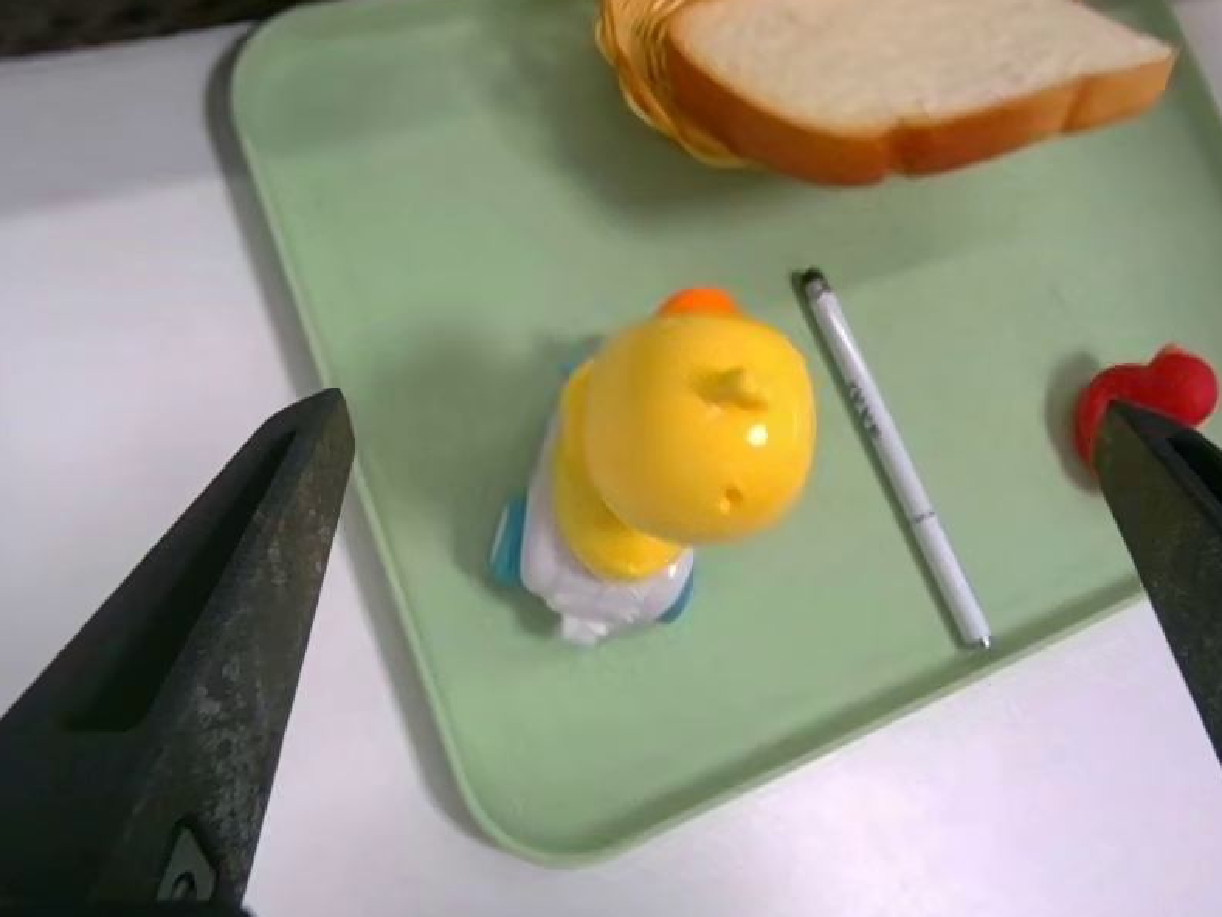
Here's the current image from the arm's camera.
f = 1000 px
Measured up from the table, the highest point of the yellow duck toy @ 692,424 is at 12.2 cm.
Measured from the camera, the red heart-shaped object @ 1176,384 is 33.9 cm away.
